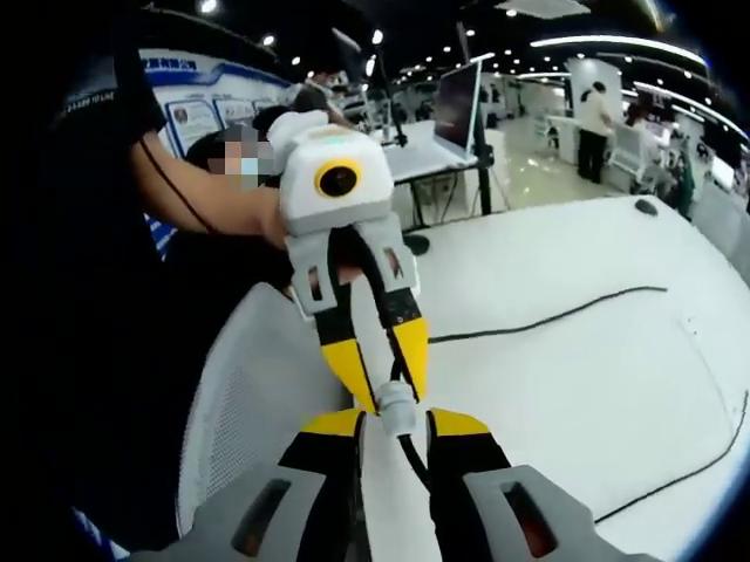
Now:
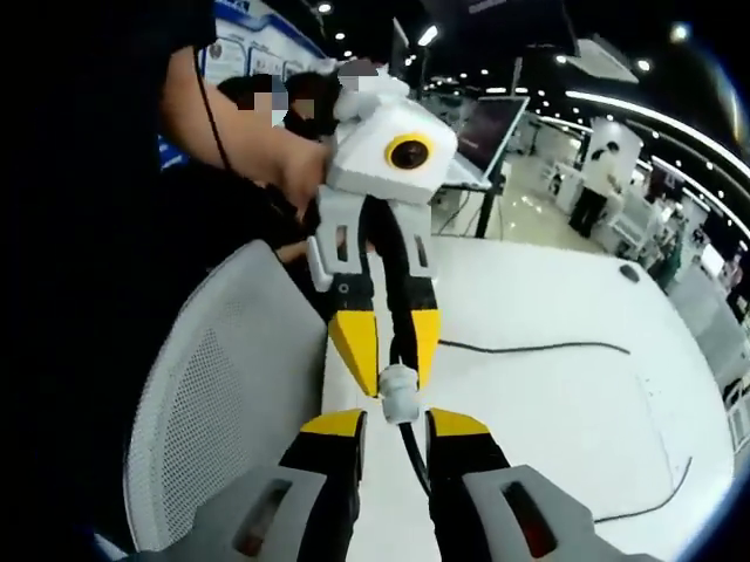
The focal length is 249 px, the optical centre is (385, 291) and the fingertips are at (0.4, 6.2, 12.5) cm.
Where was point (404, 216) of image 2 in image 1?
[370, 234]
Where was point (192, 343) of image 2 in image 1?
[223, 386]
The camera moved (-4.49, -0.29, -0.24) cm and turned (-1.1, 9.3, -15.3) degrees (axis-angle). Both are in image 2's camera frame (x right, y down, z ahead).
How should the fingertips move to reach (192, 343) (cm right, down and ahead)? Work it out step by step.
In image 1: (223, 386)
Lens distortion: too large to triangulate
Estimated depth ≈ 17.5 cm
Right of the camera ≈ -17.9 cm
Down from the camera ≈ 4.9 cm
From the fingertips = (right, down, depth) − fingertips = (-17.9, 4.9, 17.5) − (0.4, 6.2, 12.5) = (-18.3, -1.3, 5.0) cm
Is that point where the fingertips would close? no
